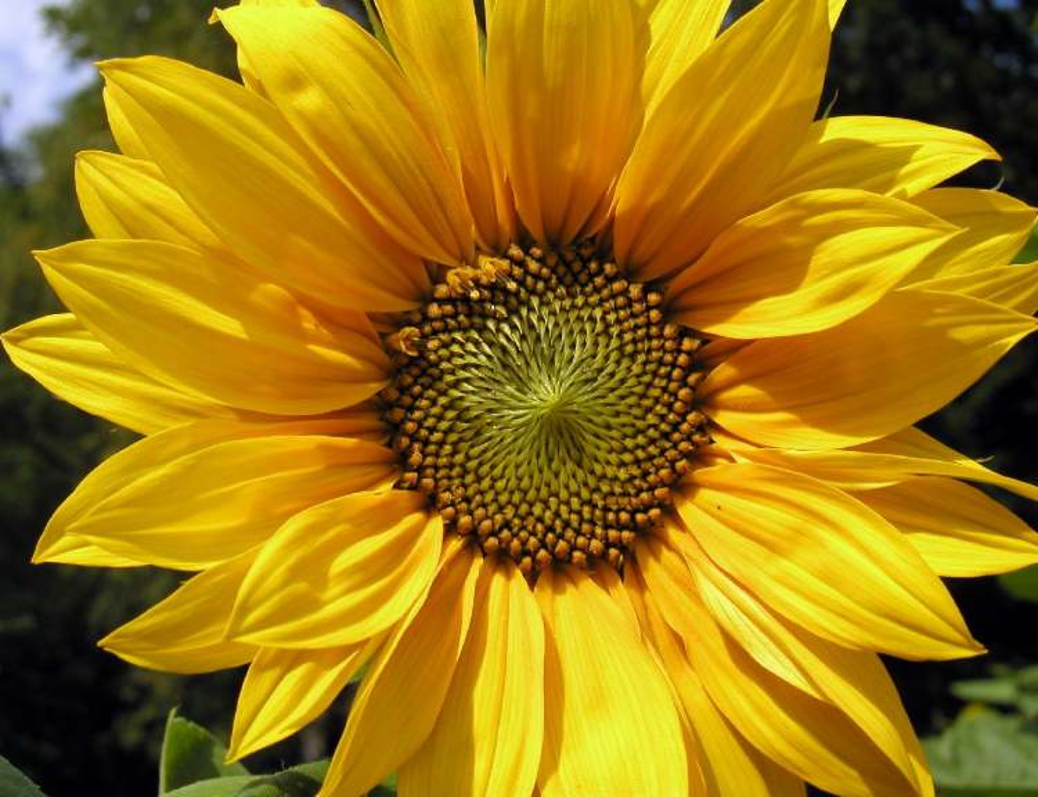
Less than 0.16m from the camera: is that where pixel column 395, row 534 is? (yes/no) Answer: No.
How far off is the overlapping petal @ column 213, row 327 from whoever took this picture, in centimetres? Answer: Approximately 33.0cm.
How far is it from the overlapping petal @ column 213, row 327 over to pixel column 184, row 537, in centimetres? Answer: Approximately 4.0cm.
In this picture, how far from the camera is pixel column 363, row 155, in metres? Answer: Approximately 0.330m.
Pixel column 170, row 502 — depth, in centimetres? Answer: Approximately 31.9cm.
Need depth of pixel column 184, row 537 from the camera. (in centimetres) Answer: Approximately 32.0cm.
